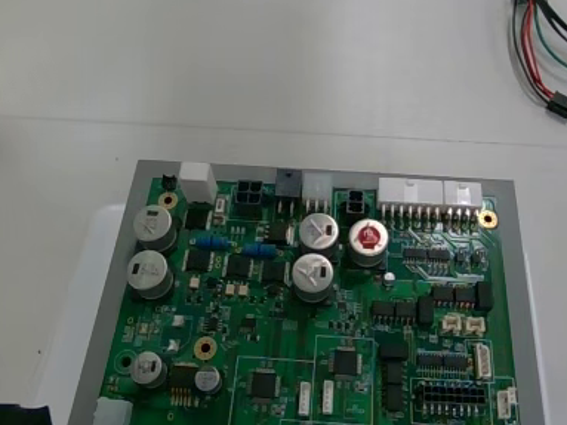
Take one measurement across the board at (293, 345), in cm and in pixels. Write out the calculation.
Real size ≈ 17.2 cm
Edge pixels: (114, 333), (513, 360)
Size in the image = √((513 − 114)² + (360 − 333)²) = 400 px
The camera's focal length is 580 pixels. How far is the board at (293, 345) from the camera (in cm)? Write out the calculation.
Distance = focal length × real size ÷ size in the image = 580 × 17.2 ÷ 400 = 24.9 cm
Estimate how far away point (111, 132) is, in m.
0.476
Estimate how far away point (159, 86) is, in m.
0.506
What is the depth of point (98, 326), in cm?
25.4
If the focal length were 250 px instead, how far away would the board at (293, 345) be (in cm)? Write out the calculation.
Distance = focal length × real size ÷ size in the image = 250 × 17.2 ÷ 400 = 10.8 cm
